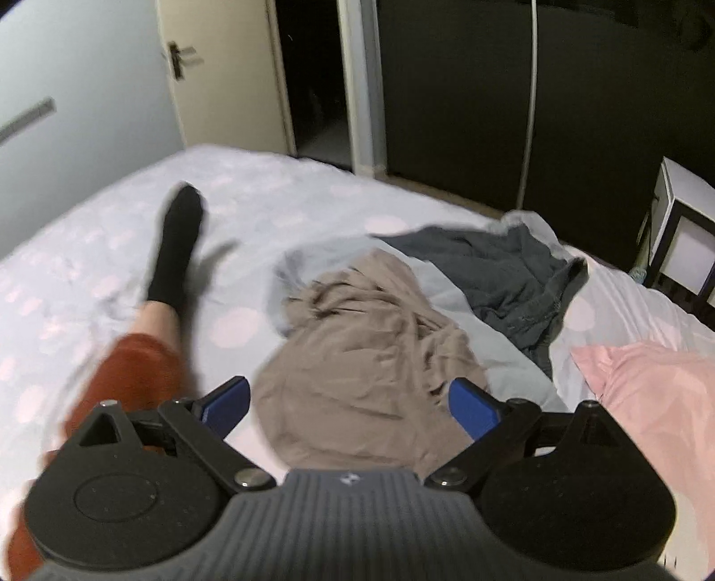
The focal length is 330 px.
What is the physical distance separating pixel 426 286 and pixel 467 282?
0.06m

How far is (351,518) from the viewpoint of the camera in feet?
0.15

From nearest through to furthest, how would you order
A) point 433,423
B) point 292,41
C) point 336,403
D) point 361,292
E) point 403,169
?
point 433,423
point 336,403
point 361,292
point 403,169
point 292,41

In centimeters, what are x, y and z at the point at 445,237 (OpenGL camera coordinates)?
(13.5, 9.3, -47.3)

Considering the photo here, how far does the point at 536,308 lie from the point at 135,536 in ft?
1.24

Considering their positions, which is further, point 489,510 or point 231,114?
point 231,114

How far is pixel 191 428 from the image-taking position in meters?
0.07

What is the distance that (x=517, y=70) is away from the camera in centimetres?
94.8

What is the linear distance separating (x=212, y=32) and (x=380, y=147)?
4.383 feet

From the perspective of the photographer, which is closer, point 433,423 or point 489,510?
point 489,510

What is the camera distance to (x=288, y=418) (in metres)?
0.27

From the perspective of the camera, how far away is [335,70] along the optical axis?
2.57 meters

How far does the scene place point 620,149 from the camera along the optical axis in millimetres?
810

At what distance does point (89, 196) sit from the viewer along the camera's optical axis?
1474 mm

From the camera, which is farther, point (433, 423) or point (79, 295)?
point (79, 295)

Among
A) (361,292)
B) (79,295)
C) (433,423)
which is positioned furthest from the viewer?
(79,295)

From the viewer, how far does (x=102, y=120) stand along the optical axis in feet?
4.36

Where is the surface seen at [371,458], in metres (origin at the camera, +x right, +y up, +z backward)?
(0.014, -0.118, -0.232)

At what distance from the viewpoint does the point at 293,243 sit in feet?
1.75

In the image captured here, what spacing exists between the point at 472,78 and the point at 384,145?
686 millimetres

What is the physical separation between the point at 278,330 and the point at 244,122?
2101 mm

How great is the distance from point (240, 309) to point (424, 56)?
1.44 meters

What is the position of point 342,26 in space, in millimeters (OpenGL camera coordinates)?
(-50, 1435, -1325)
